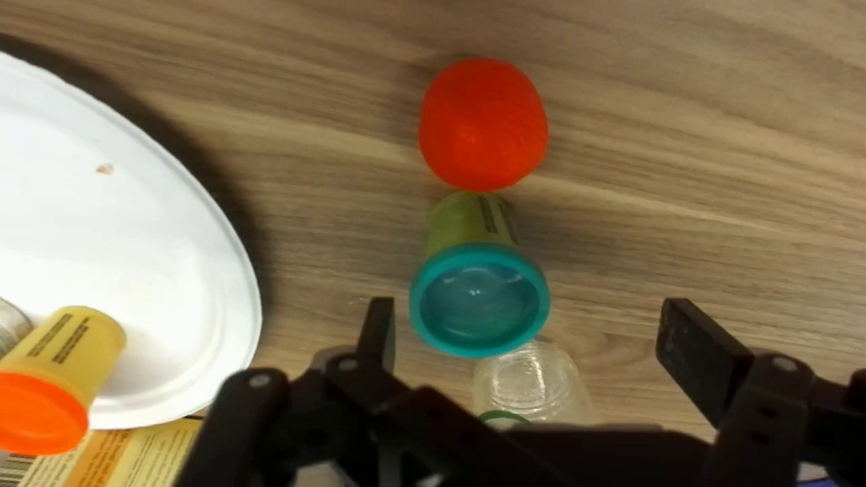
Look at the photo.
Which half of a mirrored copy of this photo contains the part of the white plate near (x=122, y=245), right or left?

right

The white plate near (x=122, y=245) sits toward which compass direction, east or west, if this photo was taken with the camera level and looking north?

west

